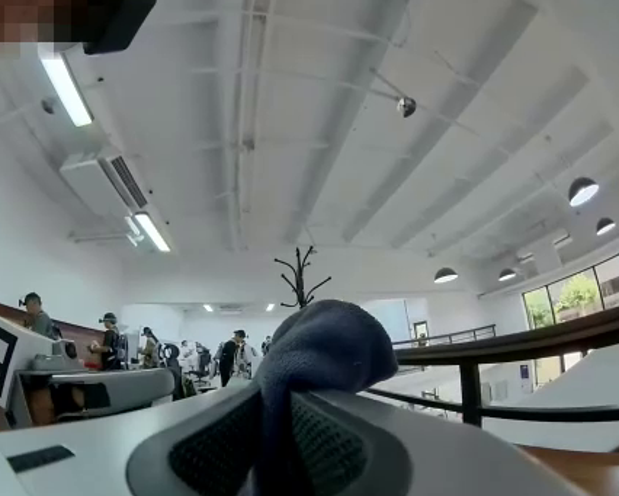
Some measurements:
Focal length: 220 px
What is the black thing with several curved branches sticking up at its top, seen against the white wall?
A coat stand

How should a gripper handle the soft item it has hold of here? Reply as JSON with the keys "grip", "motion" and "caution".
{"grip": "pinch the fabric firmly, since it is soft and won't be crushed", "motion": "lift it slowly and keep the loose ends clear of nearby things", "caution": "watch that the fabric doesn't slip or snag"}

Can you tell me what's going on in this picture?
A gripper holds a dark blue cloth in a bright, white, high-ceilinged room where several people, some wearing caps or headgear, stand at work areas in the background.

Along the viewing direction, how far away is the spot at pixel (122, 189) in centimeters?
approximately 274 cm

